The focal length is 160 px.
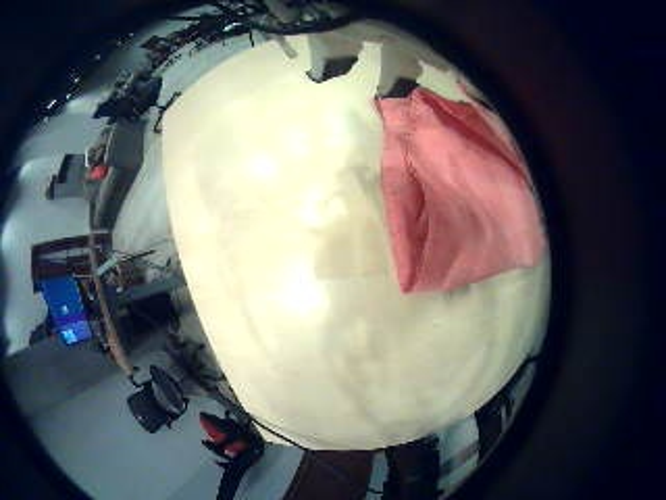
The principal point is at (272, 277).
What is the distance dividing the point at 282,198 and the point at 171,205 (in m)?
0.18

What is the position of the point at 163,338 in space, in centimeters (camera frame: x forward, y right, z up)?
(164.5, -137.7, -77.7)

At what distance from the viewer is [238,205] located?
6.09 inches

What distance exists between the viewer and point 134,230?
5.655 feet

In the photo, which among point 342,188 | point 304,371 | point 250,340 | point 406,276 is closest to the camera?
point 406,276

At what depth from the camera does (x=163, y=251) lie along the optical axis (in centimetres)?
142.0

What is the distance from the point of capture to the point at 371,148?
0.304ft

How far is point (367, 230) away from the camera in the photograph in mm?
111

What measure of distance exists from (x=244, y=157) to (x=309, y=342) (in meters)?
0.21

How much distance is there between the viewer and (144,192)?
1.48 metres

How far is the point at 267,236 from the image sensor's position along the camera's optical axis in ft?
0.49

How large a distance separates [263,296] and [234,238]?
71 millimetres

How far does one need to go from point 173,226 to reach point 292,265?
0.19m

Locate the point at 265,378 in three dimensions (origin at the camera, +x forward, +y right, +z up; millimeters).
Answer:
(189, -9, -137)

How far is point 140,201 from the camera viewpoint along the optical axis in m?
1.55

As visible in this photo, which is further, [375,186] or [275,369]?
[275,369]

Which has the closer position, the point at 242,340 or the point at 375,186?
the point at 375,186

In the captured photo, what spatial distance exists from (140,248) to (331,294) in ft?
7.98

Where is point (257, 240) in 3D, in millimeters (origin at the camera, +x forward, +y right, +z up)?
(154, -15, 37)

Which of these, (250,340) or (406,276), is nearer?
(406,276)

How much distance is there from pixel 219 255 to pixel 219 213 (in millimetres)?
49

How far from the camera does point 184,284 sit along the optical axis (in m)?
0.98

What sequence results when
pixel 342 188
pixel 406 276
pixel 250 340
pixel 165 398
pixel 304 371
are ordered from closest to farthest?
1. pixel 406 276
2. pixel 342 188
3. pixel 304 371
4. pixel 250 340
5. pixel 165 398
